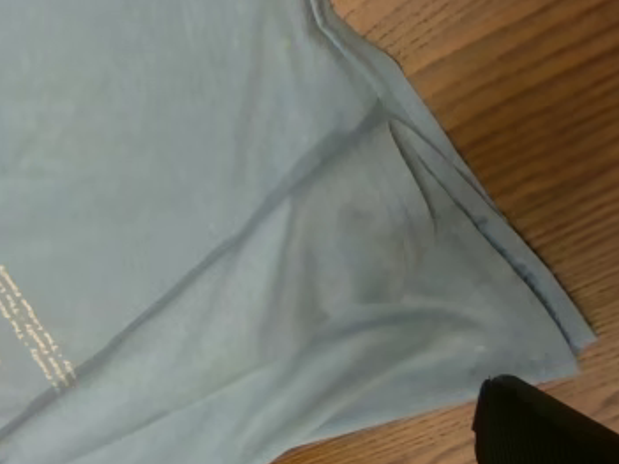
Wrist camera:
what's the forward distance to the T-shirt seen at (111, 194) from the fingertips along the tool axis ~19.7 centimeters
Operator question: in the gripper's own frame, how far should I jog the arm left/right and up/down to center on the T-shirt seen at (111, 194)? Left by 6.2 centimeters, down by 5.2 centimeters
